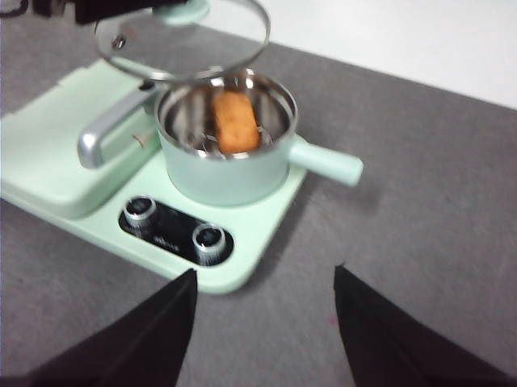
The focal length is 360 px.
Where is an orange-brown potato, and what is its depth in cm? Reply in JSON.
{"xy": [237, 135], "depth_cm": 39.2}
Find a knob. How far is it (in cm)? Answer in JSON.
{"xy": [140, 207], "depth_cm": 38.6}
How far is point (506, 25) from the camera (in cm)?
59.9
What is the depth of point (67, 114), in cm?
45.5
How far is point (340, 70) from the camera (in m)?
0.726
